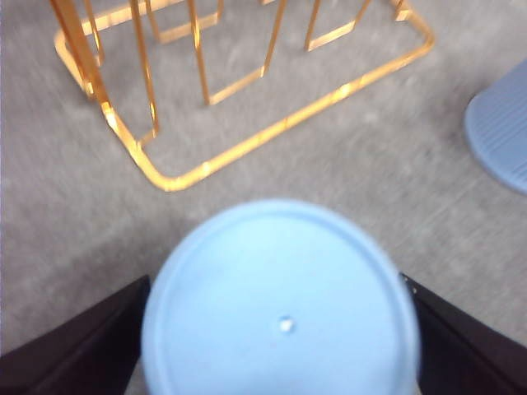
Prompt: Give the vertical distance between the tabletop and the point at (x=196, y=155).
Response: It's 0 mm up.

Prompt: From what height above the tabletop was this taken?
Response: It's 189 mm up.

